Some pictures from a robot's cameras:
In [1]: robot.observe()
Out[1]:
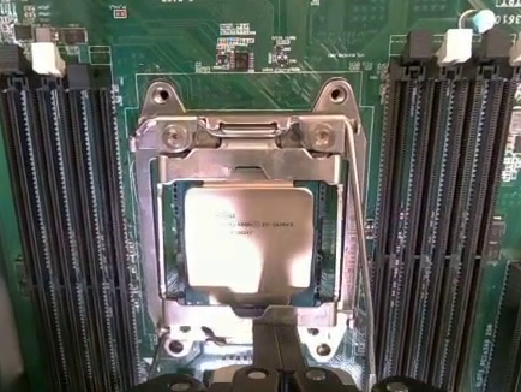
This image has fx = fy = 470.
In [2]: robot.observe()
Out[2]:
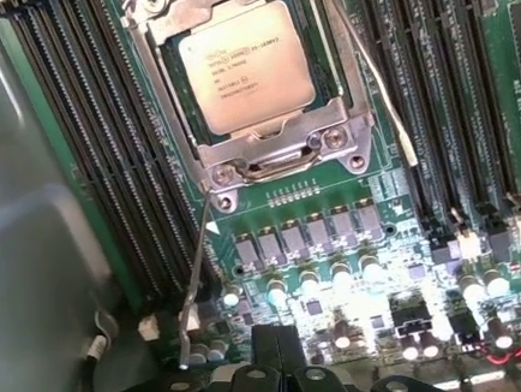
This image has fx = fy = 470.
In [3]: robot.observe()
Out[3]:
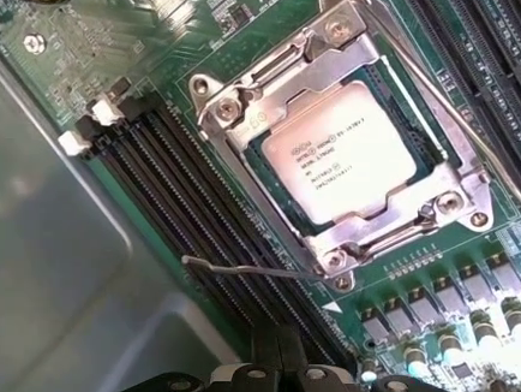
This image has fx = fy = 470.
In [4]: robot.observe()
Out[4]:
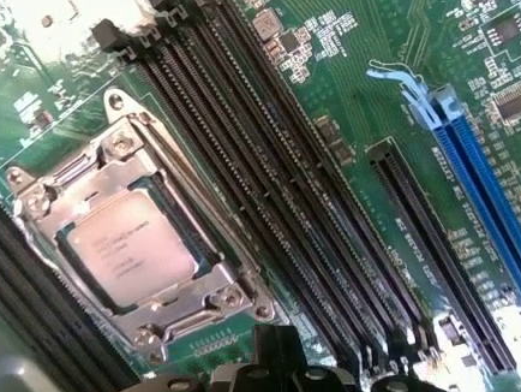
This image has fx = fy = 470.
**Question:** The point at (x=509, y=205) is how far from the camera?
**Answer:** 142 millimetres.

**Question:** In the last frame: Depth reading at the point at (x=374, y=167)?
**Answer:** 144 millimetres.

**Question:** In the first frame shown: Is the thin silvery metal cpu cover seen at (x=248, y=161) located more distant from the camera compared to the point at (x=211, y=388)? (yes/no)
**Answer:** Yes.

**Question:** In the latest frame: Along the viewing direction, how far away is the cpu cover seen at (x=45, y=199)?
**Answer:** 175 millimetres.

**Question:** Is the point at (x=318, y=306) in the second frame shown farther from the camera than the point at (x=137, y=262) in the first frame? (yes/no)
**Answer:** Yes.

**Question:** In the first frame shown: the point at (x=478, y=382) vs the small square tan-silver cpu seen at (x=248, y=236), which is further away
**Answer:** The point at (x=478, y=382).

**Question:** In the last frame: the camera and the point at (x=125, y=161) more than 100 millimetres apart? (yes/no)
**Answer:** Yes.

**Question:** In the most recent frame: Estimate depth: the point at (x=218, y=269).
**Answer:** 170 millimetres.

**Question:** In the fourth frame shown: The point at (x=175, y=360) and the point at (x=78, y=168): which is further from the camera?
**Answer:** The point at (x=175, y=360).

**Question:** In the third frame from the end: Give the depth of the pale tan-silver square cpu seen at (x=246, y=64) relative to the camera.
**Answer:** 171 millimetres.

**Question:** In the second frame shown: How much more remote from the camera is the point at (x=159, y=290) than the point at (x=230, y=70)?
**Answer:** 40 millimetres.

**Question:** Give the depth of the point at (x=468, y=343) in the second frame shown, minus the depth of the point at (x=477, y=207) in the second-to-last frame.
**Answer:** 36 millimetres.

